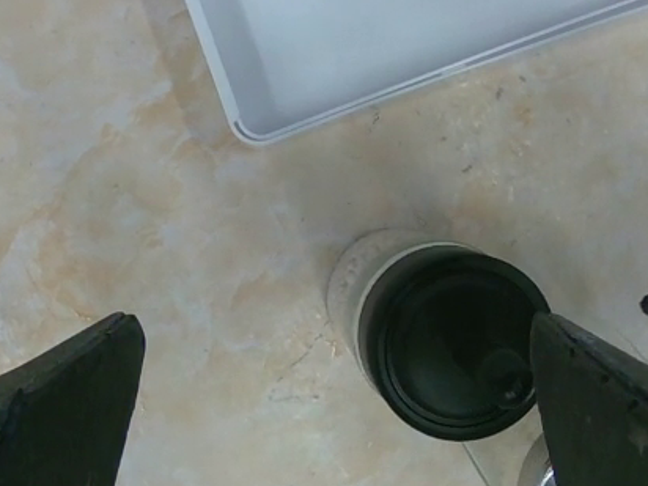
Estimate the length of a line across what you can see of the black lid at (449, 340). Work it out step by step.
Real size ≈ 6.0 cm
Edges: (434, 436), (464, 249)
Size in pixels = sqrt((464 - 434)^2 + (436 - 249)^2) = 189 px
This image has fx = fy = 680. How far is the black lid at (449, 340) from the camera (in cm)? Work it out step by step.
Distance from the camera = focal length * real size / size in pixels = 680 * 6.0 / 189 = 21.6 cm
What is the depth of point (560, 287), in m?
0.336
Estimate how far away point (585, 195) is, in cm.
33.4
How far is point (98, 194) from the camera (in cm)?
30.4
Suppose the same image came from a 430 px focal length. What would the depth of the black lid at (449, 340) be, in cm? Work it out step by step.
Distance from the camera = focal length * real size / size in pixels = 430 * 6.0 / 189 = 13.7 cm
